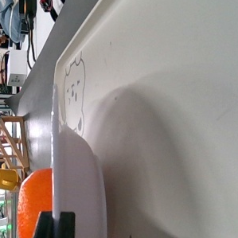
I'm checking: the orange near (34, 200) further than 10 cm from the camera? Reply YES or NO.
YES
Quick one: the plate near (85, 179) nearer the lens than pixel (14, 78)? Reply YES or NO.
YES
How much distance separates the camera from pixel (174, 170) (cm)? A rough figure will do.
17
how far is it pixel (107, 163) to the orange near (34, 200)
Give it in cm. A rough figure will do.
8
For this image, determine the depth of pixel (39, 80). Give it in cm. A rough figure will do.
71
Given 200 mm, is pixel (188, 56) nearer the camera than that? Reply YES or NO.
YES
